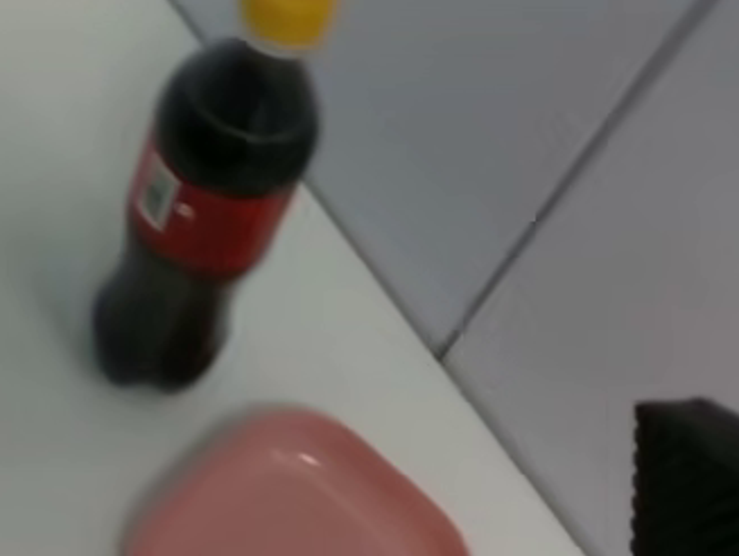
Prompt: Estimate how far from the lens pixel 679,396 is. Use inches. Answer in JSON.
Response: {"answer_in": 22.8}

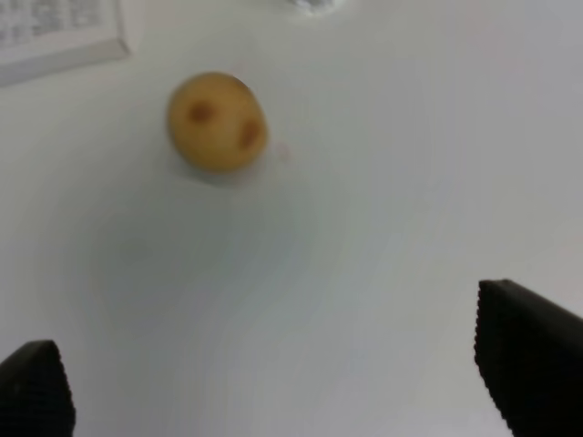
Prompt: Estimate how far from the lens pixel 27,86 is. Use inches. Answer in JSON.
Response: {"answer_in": 17.0}

